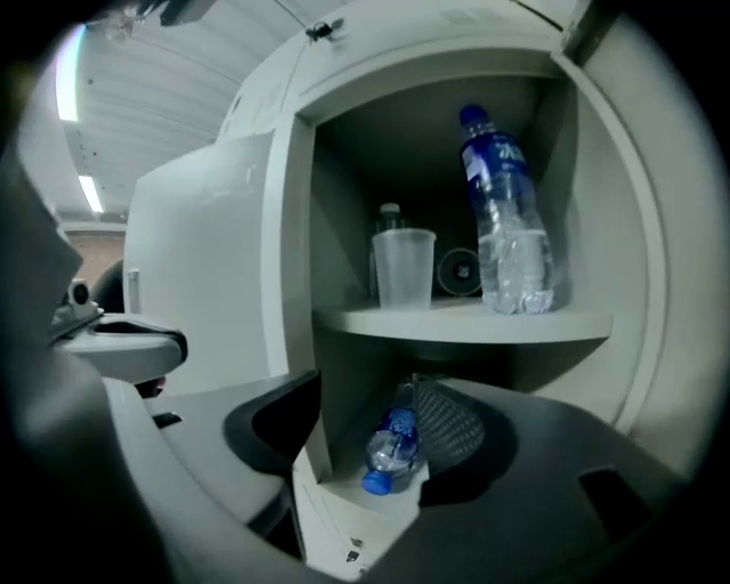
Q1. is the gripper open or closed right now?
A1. the gripper is open.

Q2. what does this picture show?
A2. a robot gripper is reaching into an open white cabinet that holds plastic bottles with blue caps and a clear plastic cup.

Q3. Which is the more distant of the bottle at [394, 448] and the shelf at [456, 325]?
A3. bottle

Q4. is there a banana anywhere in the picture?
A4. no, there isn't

